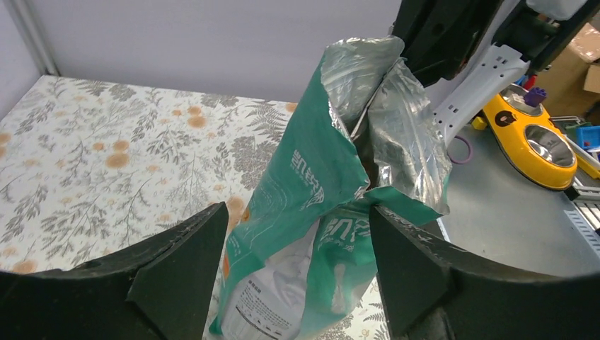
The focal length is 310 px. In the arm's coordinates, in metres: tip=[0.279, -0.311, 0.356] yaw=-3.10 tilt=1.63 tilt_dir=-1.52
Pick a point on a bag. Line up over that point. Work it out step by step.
Bag: pixel (301, 267)
Where the gripper would land: (296, 211)
Error right in the image: about 0.008 m
Error up in the image: about -0.010 m
Image right, in the arm's axes = (cos(yaw), sin(yaw)) = (cos(-3.10), sin(-3.10)) = (-0.999, -0.042)
Image up, in the arm's axes = (-sin(yaw), cos(yaw)) = (0.042, -0.999)
Move = error right * image right + error up * image up = 0.008 * (-0.999, -0.042) + (-0.010) * (0.042, -0.999) = (-0.008, 0.010) m
New position = tip + move = (0.279, -0.311) + (-0.008, 0.010) = (0.271, -0.301) m
Length of the move = sqrt((-0.008)^2 + 0.010^2) = 0.013 m
Lined up before the move (within 0.02 m)? 0.013 < 0.02, so yes
